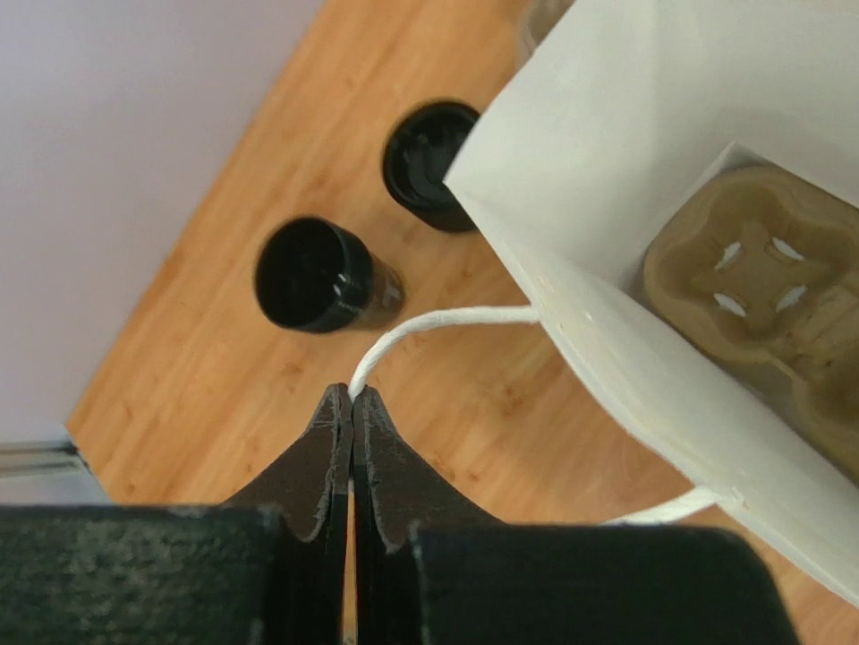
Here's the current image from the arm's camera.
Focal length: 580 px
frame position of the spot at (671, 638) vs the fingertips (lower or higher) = lower
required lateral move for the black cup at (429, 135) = right
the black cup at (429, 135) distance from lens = 46.3 cm
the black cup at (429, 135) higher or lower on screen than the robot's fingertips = higher
